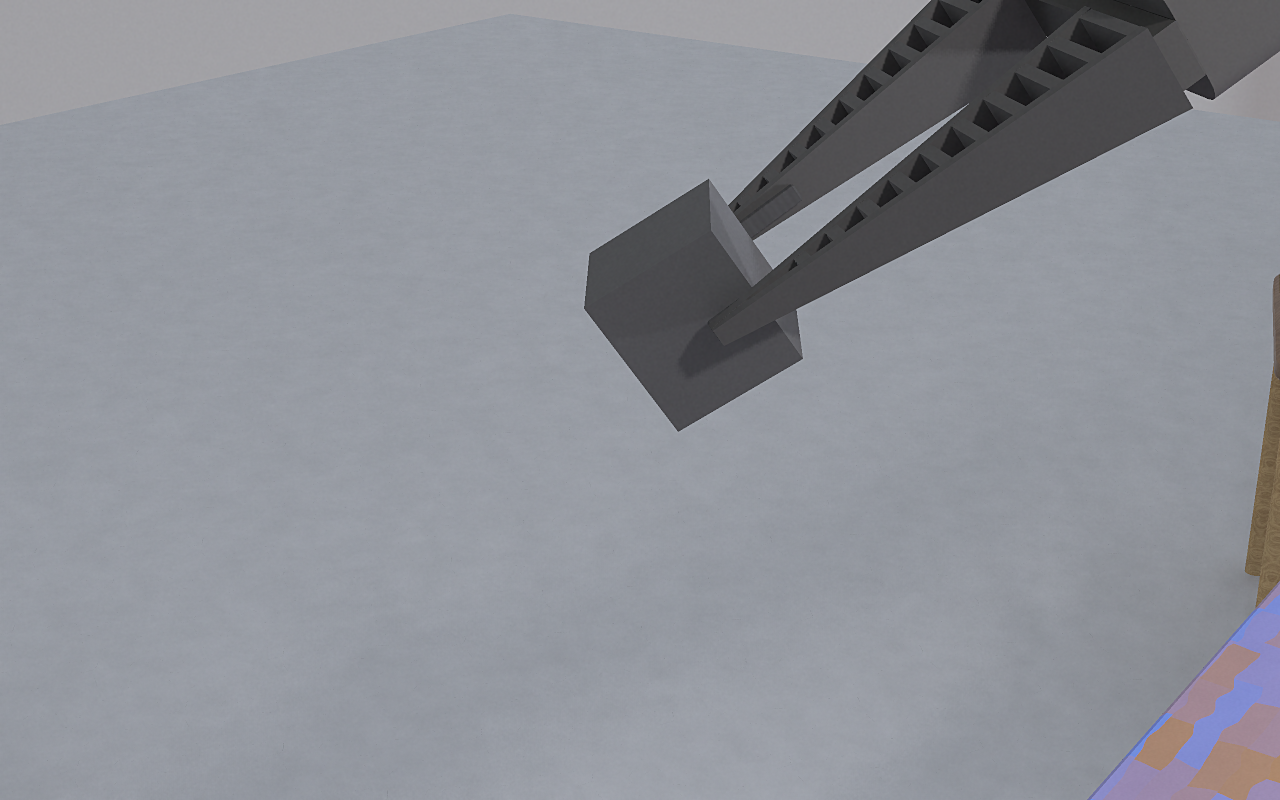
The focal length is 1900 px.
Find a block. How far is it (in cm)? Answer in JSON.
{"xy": [676, 301], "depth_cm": 37.4}
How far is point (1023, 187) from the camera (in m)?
0.353
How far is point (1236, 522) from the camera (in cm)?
295.0
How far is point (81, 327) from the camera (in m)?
3.746
